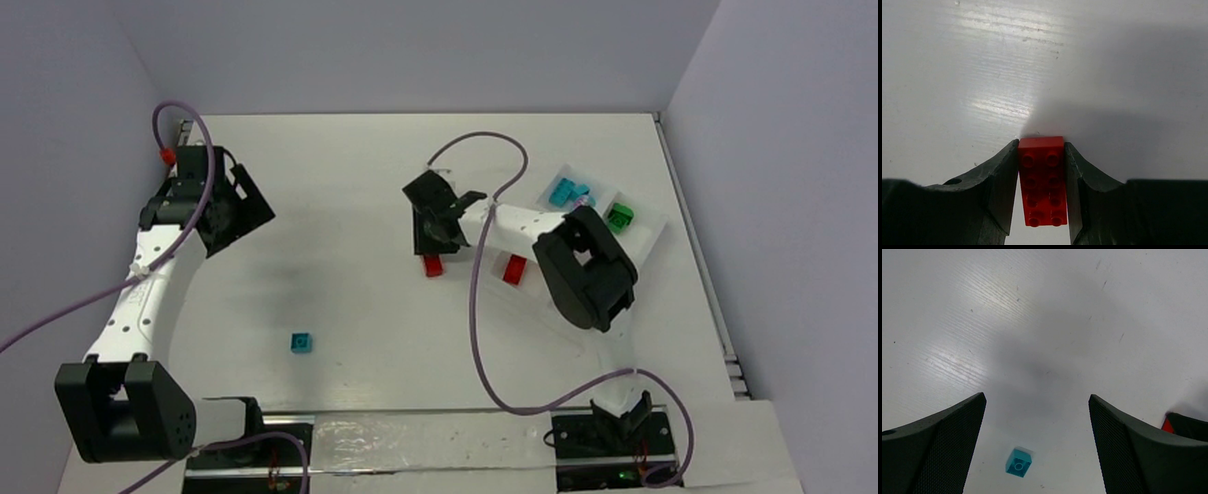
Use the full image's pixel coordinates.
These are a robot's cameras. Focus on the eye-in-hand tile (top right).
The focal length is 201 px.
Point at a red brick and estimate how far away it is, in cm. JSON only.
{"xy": [1041, 181], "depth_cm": 13.8}
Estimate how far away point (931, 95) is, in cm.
15.2
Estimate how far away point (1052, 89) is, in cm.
13.5
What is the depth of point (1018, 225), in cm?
18.2
